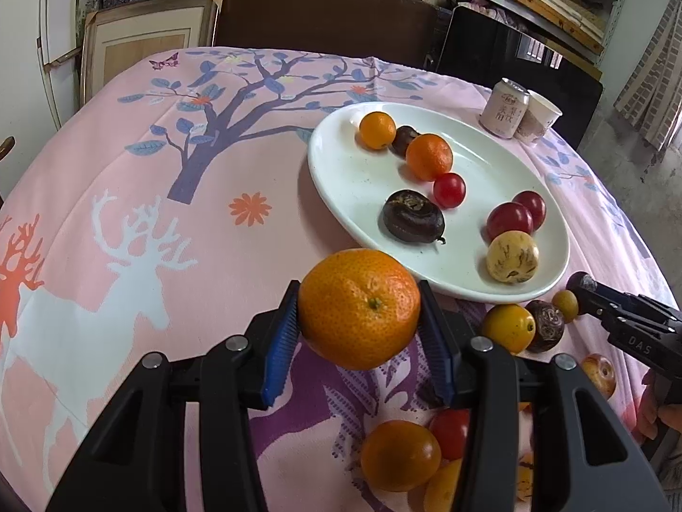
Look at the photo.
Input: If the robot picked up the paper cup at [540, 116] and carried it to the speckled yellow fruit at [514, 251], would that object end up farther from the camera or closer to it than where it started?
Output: Closer
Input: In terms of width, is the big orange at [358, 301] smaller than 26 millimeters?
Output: No
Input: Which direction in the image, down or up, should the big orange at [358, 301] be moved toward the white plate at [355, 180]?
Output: Up
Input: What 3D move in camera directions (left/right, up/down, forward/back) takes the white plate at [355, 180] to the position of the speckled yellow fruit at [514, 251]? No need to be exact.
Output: Right 109 millimeters, down 54 millimeters and back 66 millimeters
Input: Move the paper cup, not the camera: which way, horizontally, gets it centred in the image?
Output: Left
